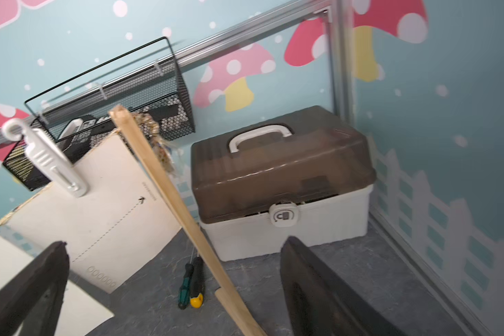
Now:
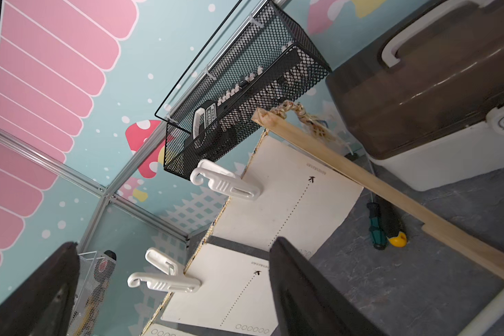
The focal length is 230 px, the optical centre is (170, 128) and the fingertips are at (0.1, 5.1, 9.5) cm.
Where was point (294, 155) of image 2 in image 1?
[134, 167]
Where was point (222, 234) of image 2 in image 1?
[21, 229]
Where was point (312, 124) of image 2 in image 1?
[159, 147]
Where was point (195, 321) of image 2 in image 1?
out of view
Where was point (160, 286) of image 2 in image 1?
out of view
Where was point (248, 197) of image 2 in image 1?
[70, 190]
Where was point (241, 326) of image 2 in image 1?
out of view
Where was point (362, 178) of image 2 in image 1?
[183, 213]
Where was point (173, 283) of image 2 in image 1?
out of view
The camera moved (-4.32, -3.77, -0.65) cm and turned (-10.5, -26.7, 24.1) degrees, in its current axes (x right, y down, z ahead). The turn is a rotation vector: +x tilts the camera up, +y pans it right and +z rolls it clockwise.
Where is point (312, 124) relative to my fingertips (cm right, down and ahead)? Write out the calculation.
Same point in image 1: (159, 147)
Lens distortion: small
With the camera's turn undone = (159, 147) rotated by (10.5, 26.7, -24.1) degrees = (270, 84)
Disparity in x = 270 - 312 = -42 px
Pixels from centre = 270 - 170 = 100 px
Depth = (focal length * move right - pixels from centre * move ahead) / disparity = (230 * (-4.32) - 100 * (-0.65)) / (-42) = (-993.6 - (-65)) / (-42) = -928.6 / (-42) = 22.1 cm
Right of the camera = (x - centre x) * depth / focal length = (312 - 170) * 22.1 / 230 = 13.6 cm
Down from the camera = (y - centre y) * depth / focal length = (124 - 128) * 22.1 / 230 = -0.4 cm
Offset = (right, down, depth) - fingertips = (13.6, -0.4, 22.1) - (0.1, 5.1, 9.5) = (13.5, -5.5, 12.6) cm
If I closed now, would that point be between the fingertips? no
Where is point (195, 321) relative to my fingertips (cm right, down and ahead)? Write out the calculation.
Same point in image 1: out of view, so can't triangulate
Depth by eye ≈ 25.1 cm
Right of the camera ≈ 2.7 cm
Down from the camera ≈ 19.7 cm
Offset = (right, down, depth) - fingertips = (2.7, 19.7, 25.1) - (0.1, 5.1, 9.5) = (2.6, 14.6, 15.6) cm
If I closed now, would that point be between the fingertips? no
